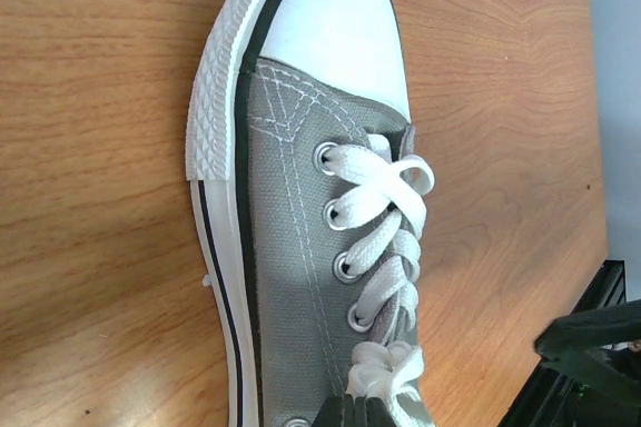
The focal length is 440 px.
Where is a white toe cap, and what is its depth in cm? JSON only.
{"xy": [342, 41], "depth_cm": 13.0}
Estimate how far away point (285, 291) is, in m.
0.119
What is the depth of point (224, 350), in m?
0.149
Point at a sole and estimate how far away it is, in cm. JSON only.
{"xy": [216, 133], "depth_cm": 12.2}
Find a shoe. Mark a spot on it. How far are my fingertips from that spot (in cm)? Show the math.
Where the fingertips would meet: at (355, 423), depth ~ 9.5 cm
Shoe: at (309, 184), depth ~ 12.1 cm
Ahead = object depth - fingertip depth = 12.1 - 9.5 = 2.6 cm
Right of the fingertips ~ -1.2 cm
Down from the fingertips ~ -5.7 cm
Distance = sqrt(ahead**2 + right**2 + down**2) = sqrt(2.6**2 + (-1.2)**2 + (-5.7)**2) = 6.4 cm
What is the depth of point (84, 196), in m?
0.116
